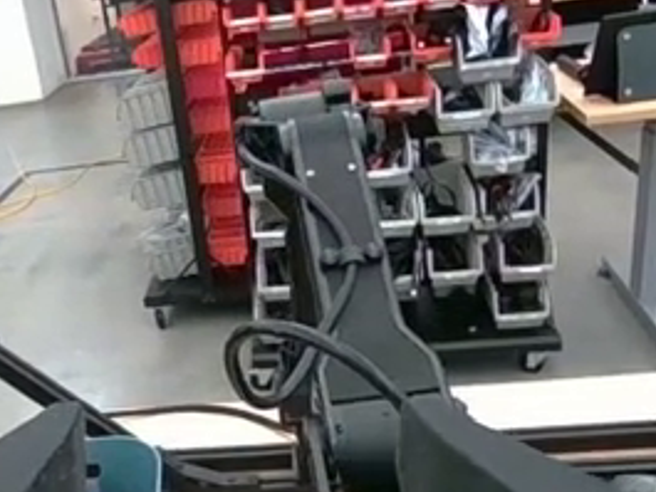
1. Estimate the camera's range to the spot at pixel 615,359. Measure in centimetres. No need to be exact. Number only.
265
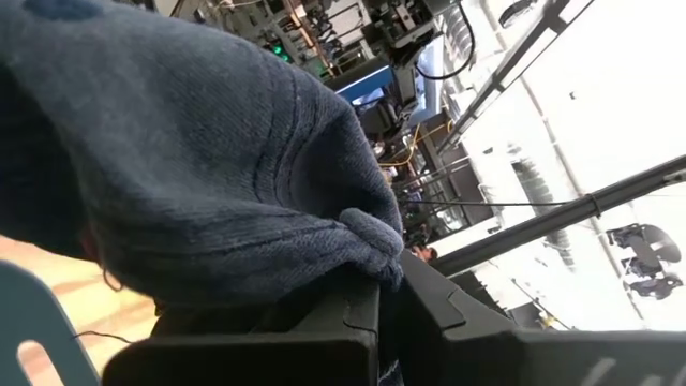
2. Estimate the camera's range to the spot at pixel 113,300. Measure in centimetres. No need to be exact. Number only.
41
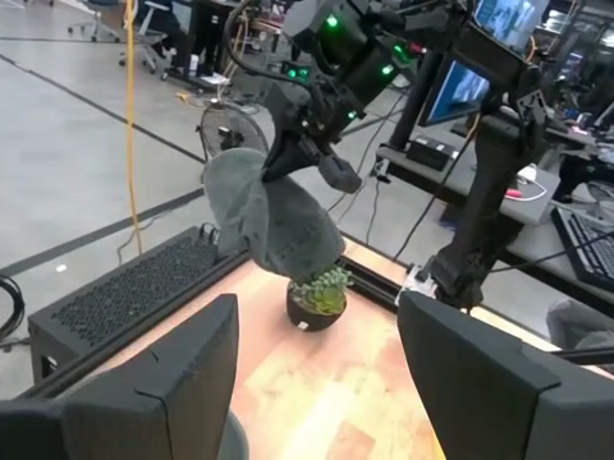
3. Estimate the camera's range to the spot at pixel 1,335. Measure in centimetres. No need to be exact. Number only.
138
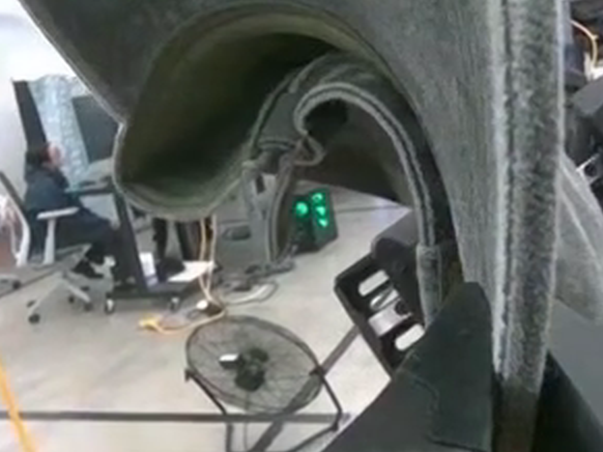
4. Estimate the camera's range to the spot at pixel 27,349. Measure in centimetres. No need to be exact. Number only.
486
